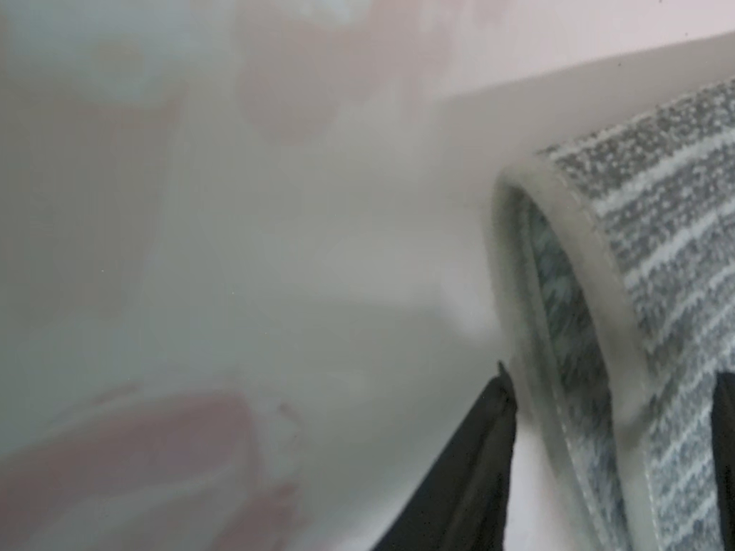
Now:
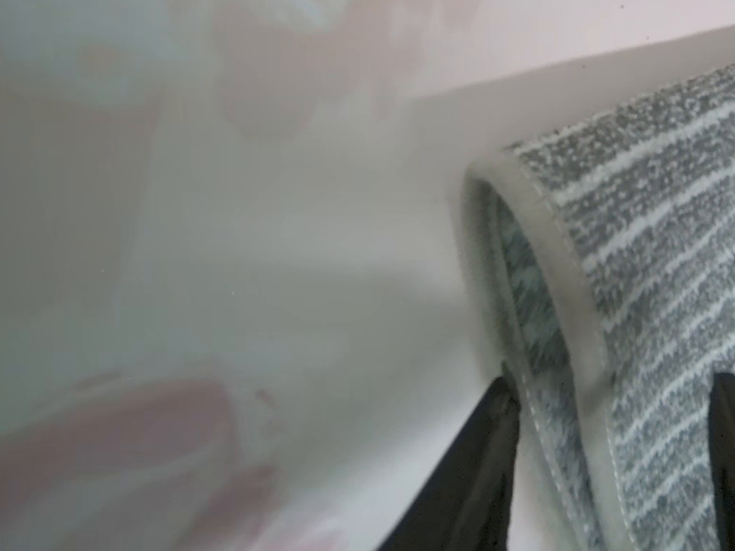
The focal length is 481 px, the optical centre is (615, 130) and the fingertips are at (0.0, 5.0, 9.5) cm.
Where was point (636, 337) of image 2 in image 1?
[677, 357]
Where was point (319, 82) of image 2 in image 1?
[344, 81]
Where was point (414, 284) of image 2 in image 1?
[441, 304]
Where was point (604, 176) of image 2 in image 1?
[647, 184]
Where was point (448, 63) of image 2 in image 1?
[479, 60]
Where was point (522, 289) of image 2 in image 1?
[554, 300]
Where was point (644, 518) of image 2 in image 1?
[680, 544]
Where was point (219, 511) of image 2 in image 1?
[241, 531]
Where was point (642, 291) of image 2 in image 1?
[685, 308]
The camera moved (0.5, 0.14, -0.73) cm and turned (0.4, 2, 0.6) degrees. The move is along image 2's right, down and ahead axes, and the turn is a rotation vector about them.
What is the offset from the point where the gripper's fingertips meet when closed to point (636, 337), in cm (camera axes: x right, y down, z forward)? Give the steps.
Match in image 1: (677, 357)
Lens distortion: small
Corrected for the turn = (677, 357) rotated by (-0.4, -2, -0.6) degrees = (663, 360)
Parallax in x = 663 - 636 = 27 px
Pixels from centre = 663 - 615 = 48 px
Depth = (focal length · move right - pixels from centre · move ahead) / parallax = (481 · 0.5 - 48 · (-0.73)) / 27 = (240.5 - (-35.04)) / 27 = 275.54 / 27 = 10.2 cm
Right of the camera ≈ 0.4 cm
Down from the camera ≈ 4.1 cm
Offset = (right, down, depth) - fingertips = (0.4, 4.1, 10.2) - (0.0, 5.0, 9.5) = (0.4, -0.9, 0.7) cm
Is that point where the fingertips would close? maybe
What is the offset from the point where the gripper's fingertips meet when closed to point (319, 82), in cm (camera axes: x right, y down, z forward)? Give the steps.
Match in image 1: (344, 81)
Lens distortion: small
Corrected for the turn = (344, 81) rotated by (-0.4, -2, -0.6) degrees = (321, 86)
Parallax in y = 86 - 82 = 4 px, too small to triangulate
Depth ≈ 9.6 cm
Right of the camera = (x - centre x) · depth / focal length = (319 - 615) · 9.6 / 481 = -5.9 cm
Down from the camera = (y - centre y) · depth / focal length = (82 - 130) · 9.6 / 481 = -1.0 cm
Offset = (right, down, depth) - fingertips = (-5.9, -1.0, 9.6) - (0.0, 5.0, 9.5) = (-5.9, -6.0, 0.1) cm
Is that point where the fingertips would close? no
